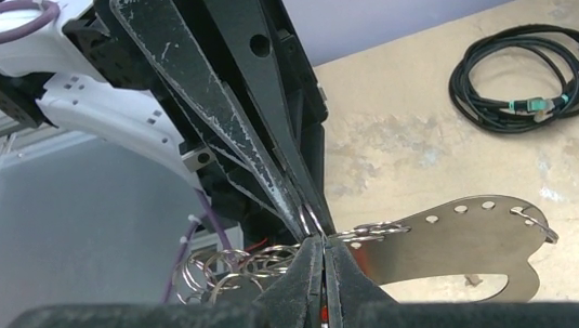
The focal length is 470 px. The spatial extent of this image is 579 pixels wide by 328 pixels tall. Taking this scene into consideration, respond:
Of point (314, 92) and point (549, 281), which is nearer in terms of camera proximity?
point (314, 92)

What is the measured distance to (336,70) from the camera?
69.4 centimetres

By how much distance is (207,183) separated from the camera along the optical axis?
0.46m

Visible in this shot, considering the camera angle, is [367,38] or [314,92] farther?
[367,38]

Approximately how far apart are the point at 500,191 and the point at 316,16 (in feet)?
1.21

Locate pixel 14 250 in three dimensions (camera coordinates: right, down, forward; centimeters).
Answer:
(-37.7, 11.8, 68.2)

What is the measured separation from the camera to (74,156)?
771 millimetres

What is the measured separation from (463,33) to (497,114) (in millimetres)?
183

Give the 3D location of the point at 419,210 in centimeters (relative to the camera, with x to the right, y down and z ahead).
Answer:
(14.0, 5.0, 49.8)

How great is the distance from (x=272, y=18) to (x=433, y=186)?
0.37 m

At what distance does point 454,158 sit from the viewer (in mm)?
528

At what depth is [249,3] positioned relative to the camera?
17.9 cm

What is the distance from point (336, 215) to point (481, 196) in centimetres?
16.1

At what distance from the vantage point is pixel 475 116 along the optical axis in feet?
1.80

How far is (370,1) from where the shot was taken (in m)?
0.67

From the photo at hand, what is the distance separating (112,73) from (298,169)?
21.6 centimetres

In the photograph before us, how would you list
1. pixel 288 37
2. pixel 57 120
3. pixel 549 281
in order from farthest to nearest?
pixel 57 120, pixel 549 281, pixel 288 37

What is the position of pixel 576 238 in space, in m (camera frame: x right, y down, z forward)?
(0.273, 0.071, 0.426)

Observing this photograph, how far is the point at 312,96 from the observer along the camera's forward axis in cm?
23.0

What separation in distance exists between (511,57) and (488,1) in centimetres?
14.5

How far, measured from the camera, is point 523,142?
50.7 centimetres

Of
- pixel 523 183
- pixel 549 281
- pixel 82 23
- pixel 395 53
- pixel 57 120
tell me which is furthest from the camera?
pixel 395 53

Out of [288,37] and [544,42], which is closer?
[288,37]
